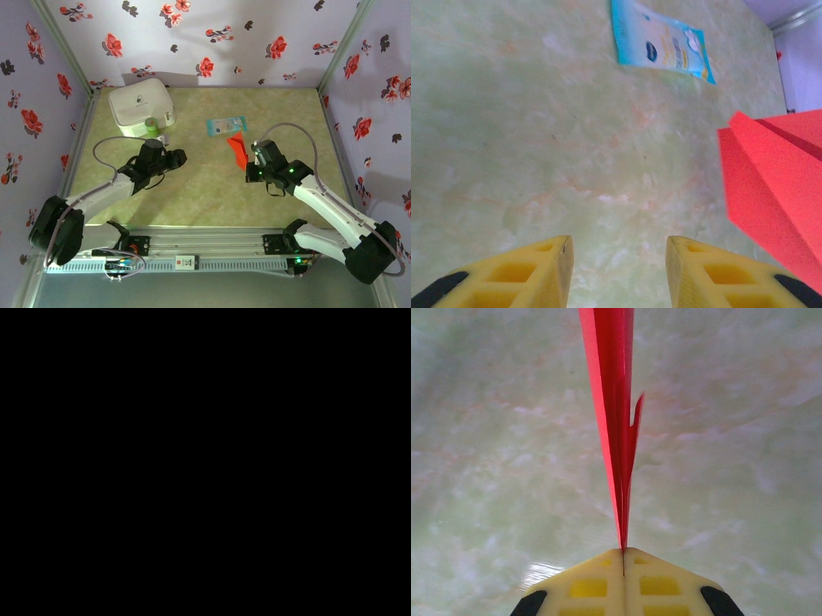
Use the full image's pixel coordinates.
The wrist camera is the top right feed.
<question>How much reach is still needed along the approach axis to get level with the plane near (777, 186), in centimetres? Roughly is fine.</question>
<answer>12</answer>
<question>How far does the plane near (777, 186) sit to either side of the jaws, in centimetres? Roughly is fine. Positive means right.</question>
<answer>14</answer>
